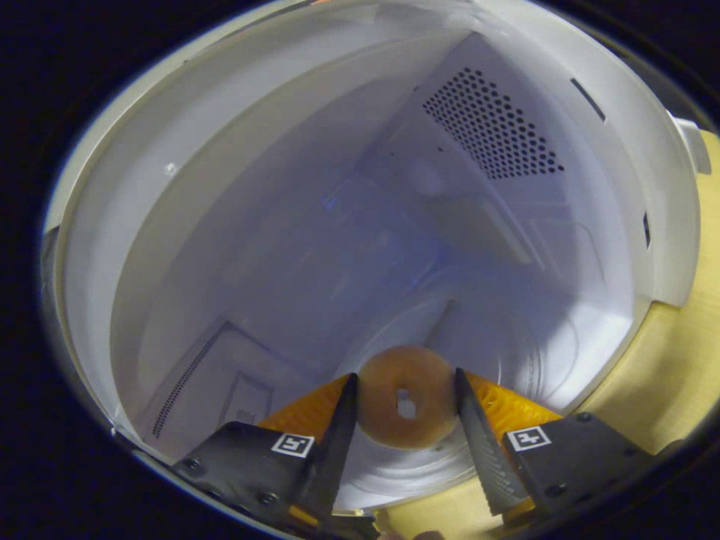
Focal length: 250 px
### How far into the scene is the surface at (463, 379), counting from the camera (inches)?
4.5 in

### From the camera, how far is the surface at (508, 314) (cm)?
15.4 cm

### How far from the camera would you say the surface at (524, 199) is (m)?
0.089 m

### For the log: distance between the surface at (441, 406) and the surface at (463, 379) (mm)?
23 mm

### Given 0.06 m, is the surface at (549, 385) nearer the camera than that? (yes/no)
No

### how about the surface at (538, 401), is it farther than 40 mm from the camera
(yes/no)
Yes

